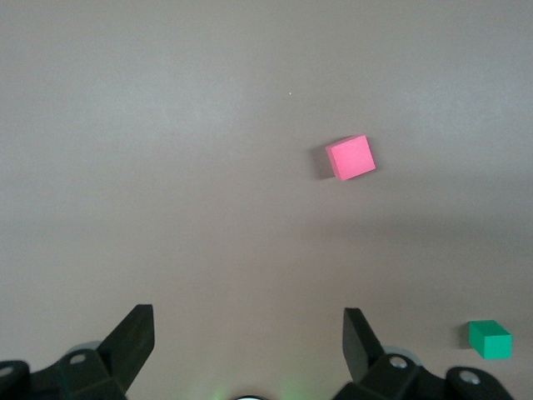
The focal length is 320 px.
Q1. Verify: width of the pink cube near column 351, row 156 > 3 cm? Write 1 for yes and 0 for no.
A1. 1

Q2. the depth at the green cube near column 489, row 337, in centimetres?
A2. 60.0

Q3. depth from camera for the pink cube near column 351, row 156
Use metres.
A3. 0.532

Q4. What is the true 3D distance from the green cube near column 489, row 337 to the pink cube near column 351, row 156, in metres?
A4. 0.436

